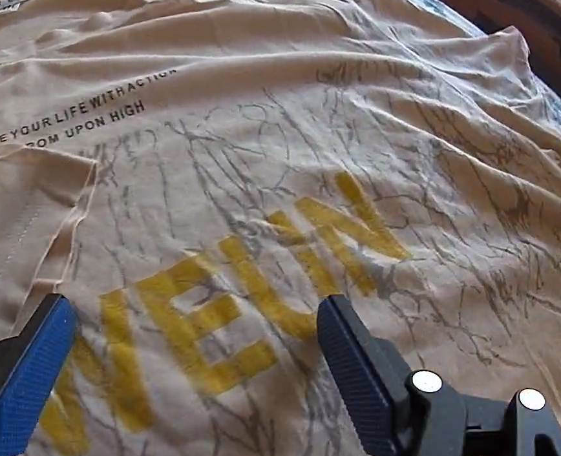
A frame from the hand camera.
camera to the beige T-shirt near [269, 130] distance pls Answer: 181 millimeters.
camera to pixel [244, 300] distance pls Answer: 134 millimeters.
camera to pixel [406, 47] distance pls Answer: 261 millimeters.
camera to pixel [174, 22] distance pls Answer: 209 millimeters.
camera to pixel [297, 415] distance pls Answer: 116 millimeters.
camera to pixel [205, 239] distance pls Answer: 142 millimeters.
